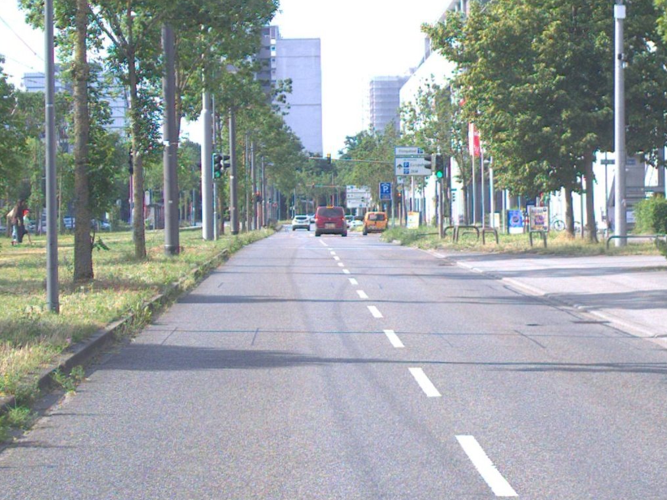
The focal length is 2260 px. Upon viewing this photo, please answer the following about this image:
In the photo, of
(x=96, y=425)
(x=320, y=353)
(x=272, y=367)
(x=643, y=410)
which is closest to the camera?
(x=96, y=425)

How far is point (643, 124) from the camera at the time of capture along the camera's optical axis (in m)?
62.4

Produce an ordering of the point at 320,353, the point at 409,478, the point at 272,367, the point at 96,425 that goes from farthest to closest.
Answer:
1. the point at 320,353
2. the point at 272,367
3. the point at 96,425
4. the point at 409,478

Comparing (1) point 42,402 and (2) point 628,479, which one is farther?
(1) point 42,402

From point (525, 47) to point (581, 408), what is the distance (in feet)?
162

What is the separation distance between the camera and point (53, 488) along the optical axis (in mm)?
11843

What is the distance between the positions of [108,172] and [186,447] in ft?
67.6

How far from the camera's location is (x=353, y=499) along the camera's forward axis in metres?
11.4

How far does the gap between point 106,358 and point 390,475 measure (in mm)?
8597

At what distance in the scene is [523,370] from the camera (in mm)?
20313

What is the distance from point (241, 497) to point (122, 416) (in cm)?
434

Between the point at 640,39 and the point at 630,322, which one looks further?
the point at 640,39

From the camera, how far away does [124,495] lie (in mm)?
11548

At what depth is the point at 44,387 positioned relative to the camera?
1578cm

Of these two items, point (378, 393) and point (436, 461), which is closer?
point (436, 461)

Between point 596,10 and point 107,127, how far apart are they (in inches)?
1322

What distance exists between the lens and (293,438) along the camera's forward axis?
1444cm

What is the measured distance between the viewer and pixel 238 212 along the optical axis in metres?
77.1

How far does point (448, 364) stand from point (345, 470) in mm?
8421

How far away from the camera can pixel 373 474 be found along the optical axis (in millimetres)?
12517

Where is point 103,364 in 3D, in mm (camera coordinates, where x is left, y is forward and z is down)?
(2055, 20182, 1017)

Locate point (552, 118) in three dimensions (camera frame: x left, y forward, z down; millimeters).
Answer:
(-6223, 64106, -3709)

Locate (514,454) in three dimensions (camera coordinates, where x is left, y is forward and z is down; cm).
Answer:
(-109, 1364, 123)
